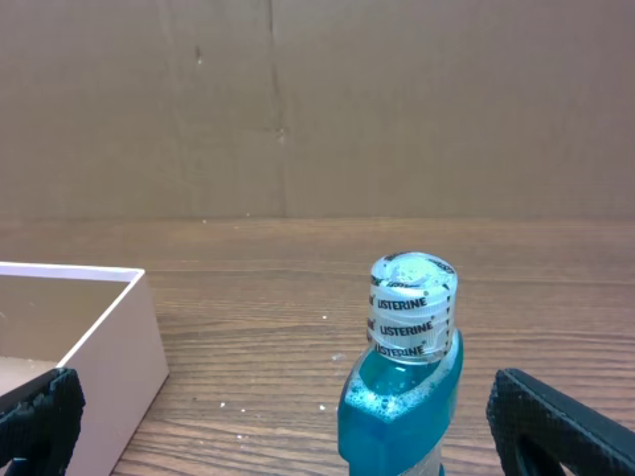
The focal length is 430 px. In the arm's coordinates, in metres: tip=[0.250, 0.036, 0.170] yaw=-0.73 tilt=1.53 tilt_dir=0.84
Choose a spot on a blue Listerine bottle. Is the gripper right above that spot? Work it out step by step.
Blue Listerine bottle: at (402, 385)
Where the gripper would land: below the image
Offset right in the image ≈ 0.042 m
Offset up in the image ≈ 0.046 m
Image right, in the arm's axes = (cos(yaw), sin(yaw)) = (cos(-0.73), sin(-0.73)) = (0.745, -0.667)
Image up, in the arm's axes = (-sin(yaw), cos(yaw)) = (0.667, 0.745)
Move = offset right × image right + offset up × image up = 0.042 × (0.745, -0.667) + 0.046 × (0.667, 0.745) = (0.062, 0.006) m
New position = tip + move = (0.250, 0.036) + (0.062, 0.006) = (0.312, 0.042) m
Length of the move = √(0.062² + 0.006²) = 0.062 m
Lined up (within 0.02 m)? 0.062 ≥ 0.02, so no
